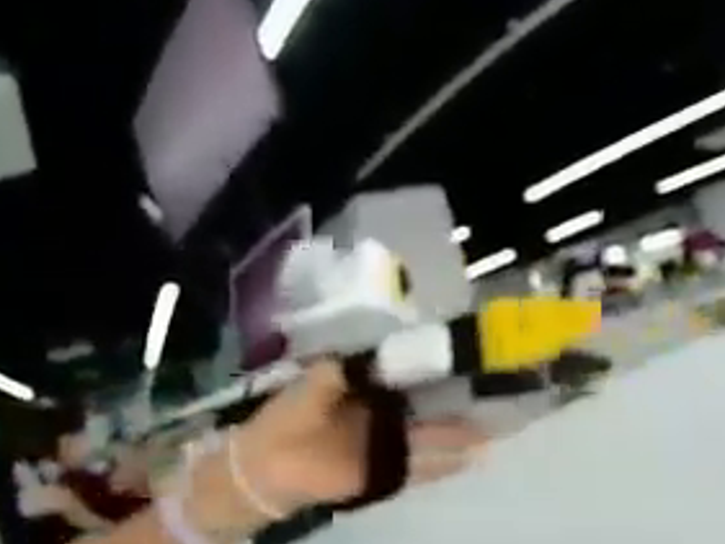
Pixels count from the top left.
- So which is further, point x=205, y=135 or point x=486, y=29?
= point x=486, y=29
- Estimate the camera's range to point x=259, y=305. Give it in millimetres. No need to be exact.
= 990
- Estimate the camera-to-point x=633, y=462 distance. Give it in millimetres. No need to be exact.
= 417
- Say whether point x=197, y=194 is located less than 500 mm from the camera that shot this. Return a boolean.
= false
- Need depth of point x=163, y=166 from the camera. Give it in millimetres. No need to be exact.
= 1136
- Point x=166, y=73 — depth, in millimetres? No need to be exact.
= 1036
